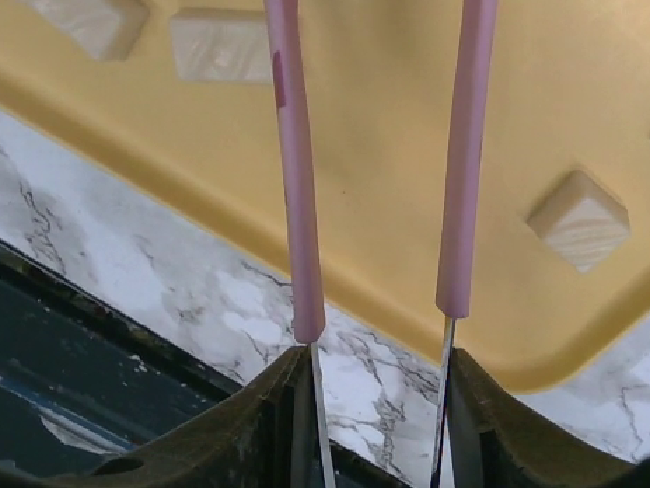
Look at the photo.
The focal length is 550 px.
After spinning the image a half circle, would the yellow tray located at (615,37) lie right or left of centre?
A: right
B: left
B
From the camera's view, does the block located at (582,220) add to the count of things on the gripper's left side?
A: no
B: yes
A
